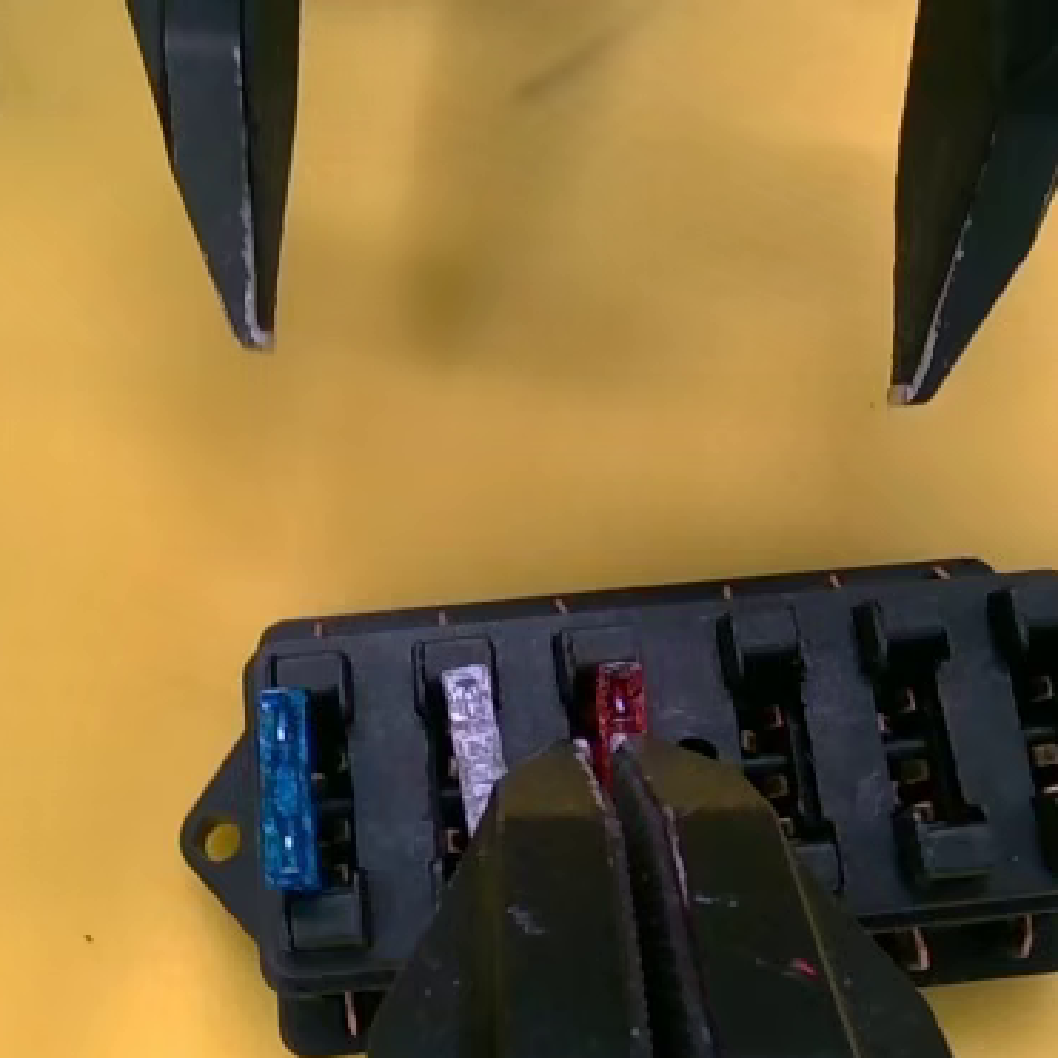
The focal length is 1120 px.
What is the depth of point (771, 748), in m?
0.120
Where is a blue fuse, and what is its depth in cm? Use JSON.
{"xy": [286, 757], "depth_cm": 11.0}
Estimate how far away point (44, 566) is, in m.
0.144
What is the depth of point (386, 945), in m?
0.111
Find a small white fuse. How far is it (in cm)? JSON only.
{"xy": [477, 740], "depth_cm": 11.3}
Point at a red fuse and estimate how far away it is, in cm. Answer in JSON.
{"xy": [623, 677], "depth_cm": 11.5}
